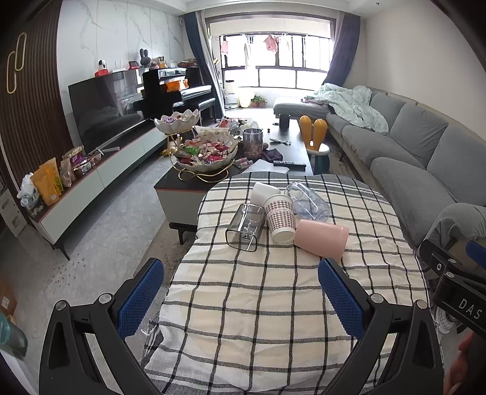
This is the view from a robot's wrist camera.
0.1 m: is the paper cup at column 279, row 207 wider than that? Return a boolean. False
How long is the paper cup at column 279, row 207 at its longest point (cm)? Best guess, 11.0 cm.
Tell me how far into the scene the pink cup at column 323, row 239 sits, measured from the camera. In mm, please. Looks like 332 mm.
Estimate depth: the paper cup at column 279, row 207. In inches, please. Approximately 15.6 in.
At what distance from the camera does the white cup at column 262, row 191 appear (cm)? Its depth is about 44.2 cm.
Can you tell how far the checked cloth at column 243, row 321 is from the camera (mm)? Estimated at 269 mm.
